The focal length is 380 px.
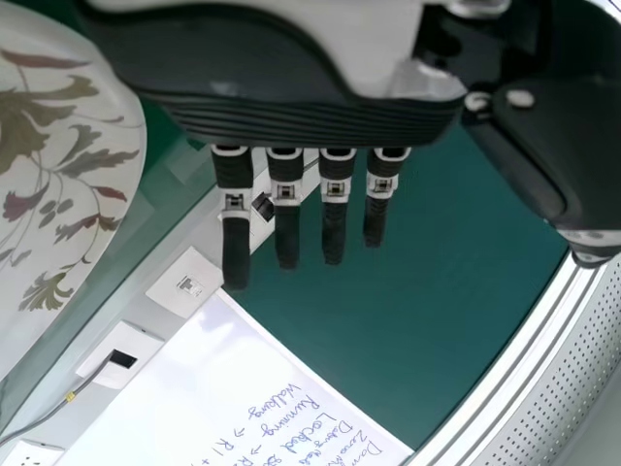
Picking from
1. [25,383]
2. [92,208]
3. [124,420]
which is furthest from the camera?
[124,420]

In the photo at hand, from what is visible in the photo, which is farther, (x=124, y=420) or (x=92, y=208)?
(x=124, y=420)

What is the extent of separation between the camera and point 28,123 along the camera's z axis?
93 mm

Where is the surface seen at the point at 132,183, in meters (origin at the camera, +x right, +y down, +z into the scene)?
(-0.093, -0.018, 0.174)

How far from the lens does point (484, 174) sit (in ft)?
1.857

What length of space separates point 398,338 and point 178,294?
11.60 inches

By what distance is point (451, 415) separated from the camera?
49.1 centimetres

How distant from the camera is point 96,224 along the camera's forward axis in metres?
0.188

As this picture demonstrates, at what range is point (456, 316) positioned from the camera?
0.516 m

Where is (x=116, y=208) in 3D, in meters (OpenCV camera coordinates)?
(-0.109, -0.006, 0.186)

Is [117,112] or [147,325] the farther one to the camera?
[147,325]

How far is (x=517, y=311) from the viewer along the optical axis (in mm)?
539

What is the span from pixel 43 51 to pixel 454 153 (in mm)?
578

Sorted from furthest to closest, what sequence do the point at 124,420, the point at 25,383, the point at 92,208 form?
the point at 124,420 → the point at 25,383 → the point at 92,208

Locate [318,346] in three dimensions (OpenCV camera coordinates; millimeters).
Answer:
(-1, 166, 476)

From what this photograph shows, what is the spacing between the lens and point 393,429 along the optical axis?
0.476 meters

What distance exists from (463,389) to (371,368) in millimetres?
155

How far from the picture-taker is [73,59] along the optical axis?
7.8cm

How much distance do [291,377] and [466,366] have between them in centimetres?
25.9

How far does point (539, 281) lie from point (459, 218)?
0.187 meters

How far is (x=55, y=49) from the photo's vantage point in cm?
7.0

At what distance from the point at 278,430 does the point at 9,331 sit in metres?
0.375

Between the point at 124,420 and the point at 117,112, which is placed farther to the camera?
the point at 124,420
